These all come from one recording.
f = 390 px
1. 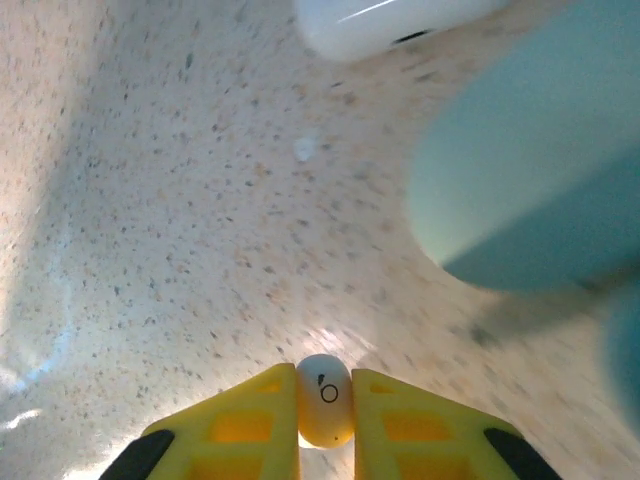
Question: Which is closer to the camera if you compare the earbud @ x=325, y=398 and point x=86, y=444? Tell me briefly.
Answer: The earbud @ x=325, y=398 is in front.

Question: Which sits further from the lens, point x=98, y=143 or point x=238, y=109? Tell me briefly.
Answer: The farther one is point x=98, y=143.

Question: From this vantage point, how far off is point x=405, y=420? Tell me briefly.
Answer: I'd estimate 0.071 m.

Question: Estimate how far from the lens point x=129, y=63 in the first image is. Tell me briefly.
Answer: 0.165 m.

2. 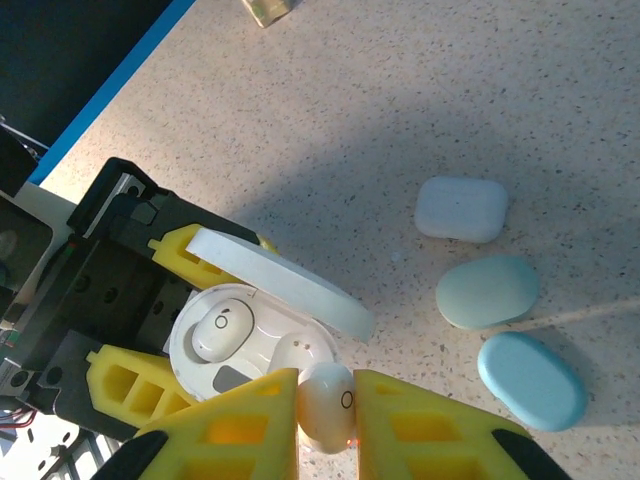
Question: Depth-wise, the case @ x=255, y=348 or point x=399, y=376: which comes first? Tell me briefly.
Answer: It's the case @ x=255, y=348.

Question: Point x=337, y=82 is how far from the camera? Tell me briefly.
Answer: About 0.372 m.

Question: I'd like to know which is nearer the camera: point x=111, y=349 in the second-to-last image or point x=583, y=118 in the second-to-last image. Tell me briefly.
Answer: Should be point x=583, y=118 in the second-to-last image.

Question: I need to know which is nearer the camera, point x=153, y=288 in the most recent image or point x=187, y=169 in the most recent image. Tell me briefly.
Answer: Point x=153, y=288 in the most recent image is in front.

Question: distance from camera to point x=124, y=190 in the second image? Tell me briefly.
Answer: Looks like 0.159 m.

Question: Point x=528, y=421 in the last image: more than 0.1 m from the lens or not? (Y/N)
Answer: Y.

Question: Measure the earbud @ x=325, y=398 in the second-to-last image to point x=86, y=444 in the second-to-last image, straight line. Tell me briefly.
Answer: Roughly 0.179 m.

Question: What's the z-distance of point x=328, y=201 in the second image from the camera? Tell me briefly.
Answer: It's roughly 0.333 m from the lens.

